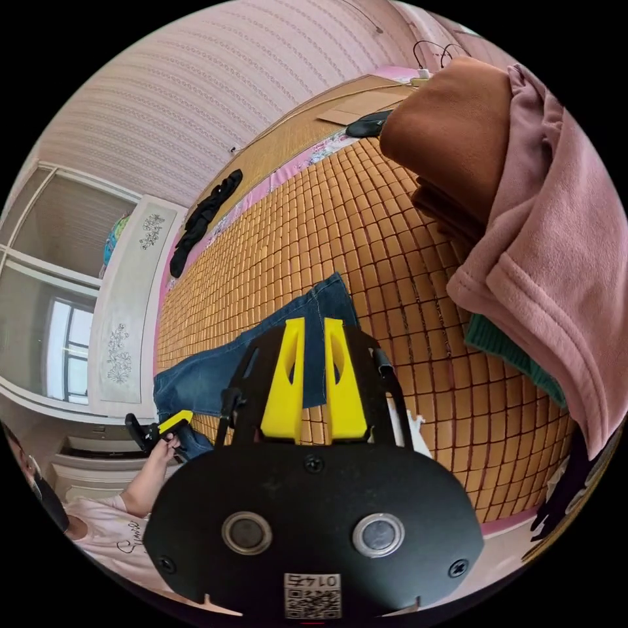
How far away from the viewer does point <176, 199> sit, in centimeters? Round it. 124 centimeters
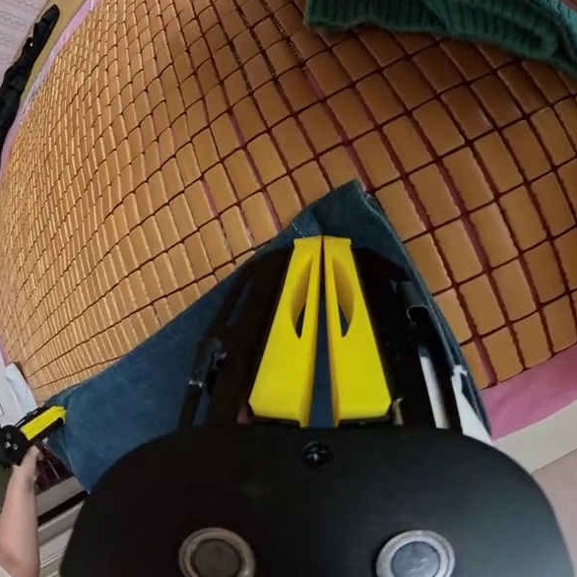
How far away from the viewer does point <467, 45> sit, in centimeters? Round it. 11 centimeters
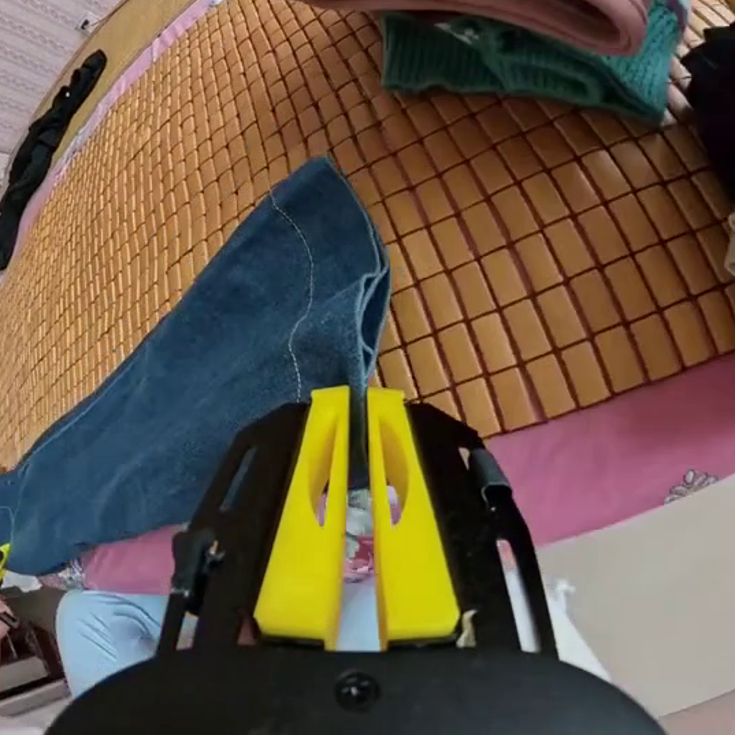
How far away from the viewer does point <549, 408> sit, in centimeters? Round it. 21 centimeters
